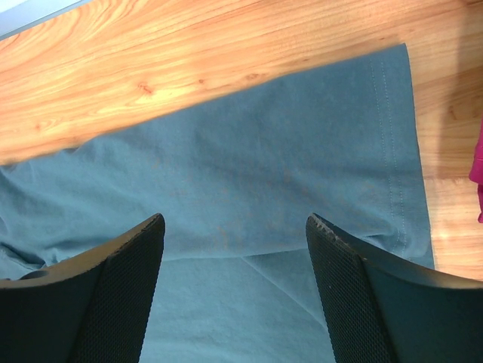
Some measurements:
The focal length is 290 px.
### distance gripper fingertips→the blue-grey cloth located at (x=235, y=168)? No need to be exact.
Around 4 inches, I'd say.

